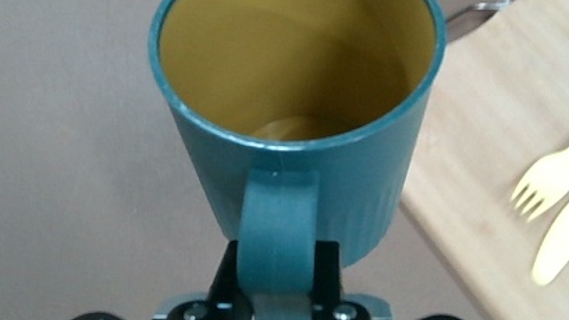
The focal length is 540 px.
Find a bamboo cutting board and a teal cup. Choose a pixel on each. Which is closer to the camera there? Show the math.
Bamboo cutting board: at (523, 81), depth ≈ 38.7 cm
Teal cup: at (298, 46), depth ≈ 20.4 cm
Compare the depths: 20.4 < 38.7
Closer to the camera: teal cup
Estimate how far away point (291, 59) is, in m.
0.208
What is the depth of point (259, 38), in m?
0.195
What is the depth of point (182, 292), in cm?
31.3
